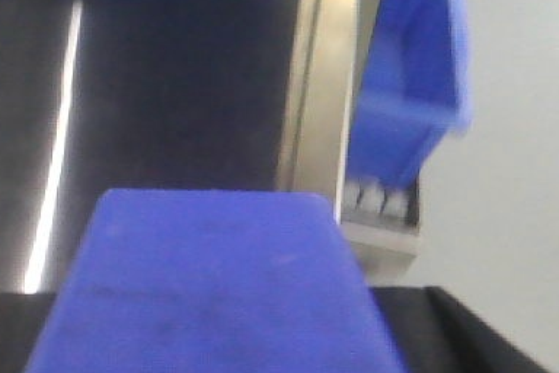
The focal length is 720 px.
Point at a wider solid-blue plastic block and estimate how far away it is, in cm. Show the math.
Pixel: (216, 370)
Edge pixels: (34, 353), (396, 353)
Apparent size = 396 - 34 = 362 px
True size ≈ 3.9 cm
Depth = focal length · true size / apparent size = 720 · 3.9 / 362 = 7.8 cm
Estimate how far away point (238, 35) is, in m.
0.40
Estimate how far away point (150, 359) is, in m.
0.08
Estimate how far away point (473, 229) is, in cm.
122.0
